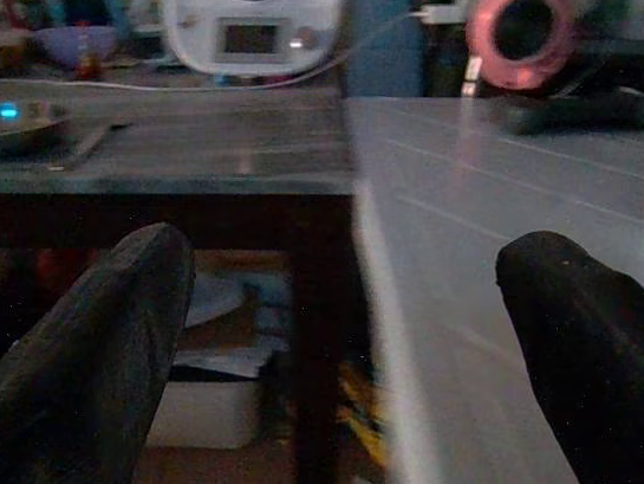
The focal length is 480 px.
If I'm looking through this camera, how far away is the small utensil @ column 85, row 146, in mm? approx. 495 mm
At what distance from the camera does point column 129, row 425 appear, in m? approx. 0.073 m
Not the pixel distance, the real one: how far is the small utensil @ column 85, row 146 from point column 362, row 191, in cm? approx. 29.6 cm
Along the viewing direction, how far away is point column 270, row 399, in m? approx. 0.926 m
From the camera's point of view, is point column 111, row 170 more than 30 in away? no
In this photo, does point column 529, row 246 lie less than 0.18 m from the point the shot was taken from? yes
